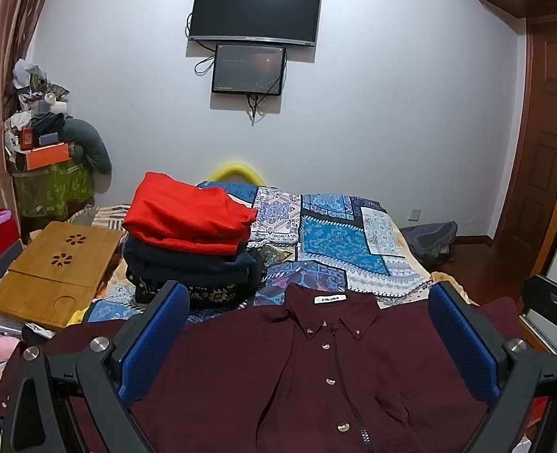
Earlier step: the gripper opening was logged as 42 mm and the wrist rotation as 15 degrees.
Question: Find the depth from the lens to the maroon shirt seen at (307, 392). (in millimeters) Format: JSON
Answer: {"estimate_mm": 322}

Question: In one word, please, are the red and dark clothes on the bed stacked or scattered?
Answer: Stacked

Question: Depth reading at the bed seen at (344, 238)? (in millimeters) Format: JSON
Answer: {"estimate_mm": 905}

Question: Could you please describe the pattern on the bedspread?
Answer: The bedspread has a patchwork-like pattern of blue and white printed panels.

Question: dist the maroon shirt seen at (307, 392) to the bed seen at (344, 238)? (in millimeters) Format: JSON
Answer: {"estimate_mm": 634}

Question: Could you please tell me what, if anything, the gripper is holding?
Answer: The gripper does not appear to be holding anything, as its jaws are spread apart in front of the maroon garment.

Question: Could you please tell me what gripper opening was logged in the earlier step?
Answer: The gripper opening was logged as 42 mm.

